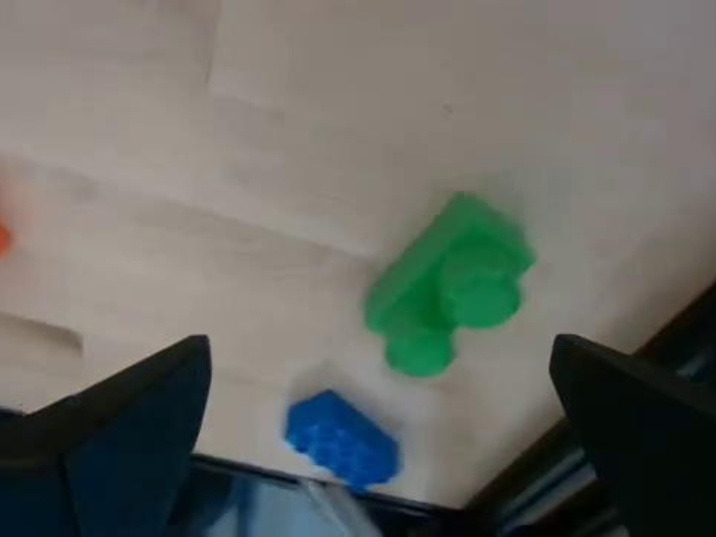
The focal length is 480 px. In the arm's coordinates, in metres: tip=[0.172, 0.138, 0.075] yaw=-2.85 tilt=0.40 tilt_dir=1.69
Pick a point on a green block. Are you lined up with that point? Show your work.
Green block: pixel (448, 300)
Spot straight below the gripper: (382, 175)
Gap right in the picture ~ 0.024 m
Gap up in the picture ~ -0.027 m
Picture right, in the arm's axes = (cos(yaw), sin(yaw)) = (cos(-2.85), sin(-2.85)) = (-0.958, -0.287)
Picture up, in the arm's axes = (-sin(yaw), cos(yaw)) = (0.287, -0.958)
Move = gap right * picture right + gap up * picture up = 0.024 * (-0.958, -0.287) + (-0.027) * (0.287, -0.958) = (-0.031, 0.019) m
New position = tip + move = (0.172, 0.138) + (-0.031, 0.019) = (0.141, 0.157) m
Length of the move = sqrt((-0.031)**2 + 0.019**2) = 0.036 m
Lined up (within 0.02 m)? 0.036 >= 0.02, so no
